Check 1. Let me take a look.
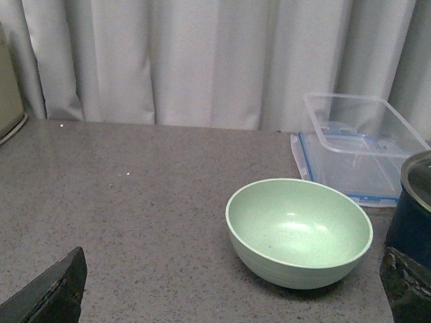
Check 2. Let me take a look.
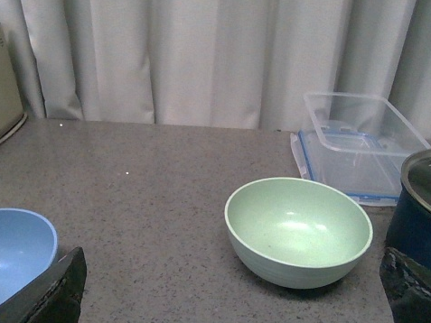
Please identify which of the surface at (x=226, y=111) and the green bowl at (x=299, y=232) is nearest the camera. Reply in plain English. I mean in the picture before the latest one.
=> Pretty sure it's the green bowl at (x=299, y=232).
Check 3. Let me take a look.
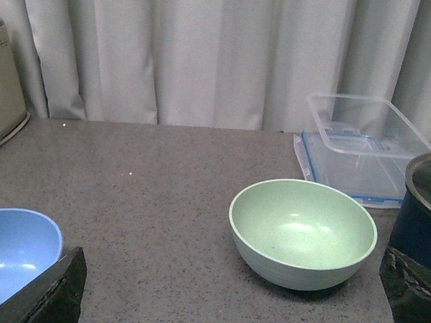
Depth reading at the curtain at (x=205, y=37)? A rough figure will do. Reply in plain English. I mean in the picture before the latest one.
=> 59 cm.
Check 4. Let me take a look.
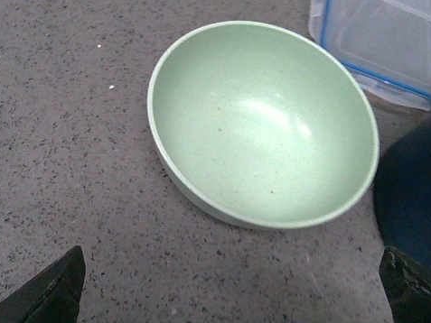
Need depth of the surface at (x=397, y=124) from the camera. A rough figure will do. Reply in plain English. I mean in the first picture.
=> It's 58 cm away.
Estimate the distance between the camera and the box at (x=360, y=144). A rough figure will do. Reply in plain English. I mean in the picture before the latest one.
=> 63 cm or so.
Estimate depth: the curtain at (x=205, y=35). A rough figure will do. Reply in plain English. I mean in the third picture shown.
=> 59 cm from the camera.
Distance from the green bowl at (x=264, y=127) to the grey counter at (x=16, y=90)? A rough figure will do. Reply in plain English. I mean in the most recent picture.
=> My estimate is 17 cm.
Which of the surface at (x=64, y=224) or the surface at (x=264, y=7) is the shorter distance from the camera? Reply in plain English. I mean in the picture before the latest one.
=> The surface at (x=64, y=224) is in front.
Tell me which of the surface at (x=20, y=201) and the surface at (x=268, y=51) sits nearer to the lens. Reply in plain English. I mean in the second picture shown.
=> The surface at (x=20, y=201) is in front.
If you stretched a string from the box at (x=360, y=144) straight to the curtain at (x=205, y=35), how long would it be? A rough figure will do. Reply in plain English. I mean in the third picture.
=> Approximately 32 cm.
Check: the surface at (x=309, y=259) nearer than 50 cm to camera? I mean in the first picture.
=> yes
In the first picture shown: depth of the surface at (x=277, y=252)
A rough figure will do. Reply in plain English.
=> 38 cm, roughly.
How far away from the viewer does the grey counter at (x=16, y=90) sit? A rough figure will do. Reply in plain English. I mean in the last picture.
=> The grey counter at (x=16, y=90) sits about 24 cm away.
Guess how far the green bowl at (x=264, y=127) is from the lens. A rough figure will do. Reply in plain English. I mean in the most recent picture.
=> The depth is 26 cm.
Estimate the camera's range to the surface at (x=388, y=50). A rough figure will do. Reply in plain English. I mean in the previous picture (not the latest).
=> Roughly 60 cm.
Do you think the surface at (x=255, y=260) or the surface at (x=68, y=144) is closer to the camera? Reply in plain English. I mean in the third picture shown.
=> Should be the surface at (x=255, y=260).
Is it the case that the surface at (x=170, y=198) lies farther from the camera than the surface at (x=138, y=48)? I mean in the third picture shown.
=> no
